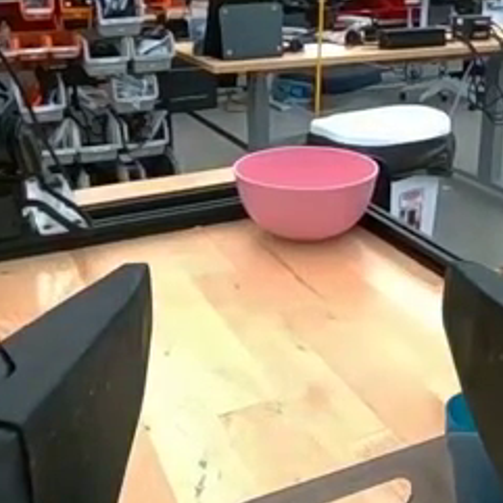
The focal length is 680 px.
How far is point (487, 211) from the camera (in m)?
2.962
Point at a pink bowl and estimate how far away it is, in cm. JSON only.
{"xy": [322, 199], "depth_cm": 65.3}
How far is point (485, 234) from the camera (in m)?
2.729
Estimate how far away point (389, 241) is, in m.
0.694
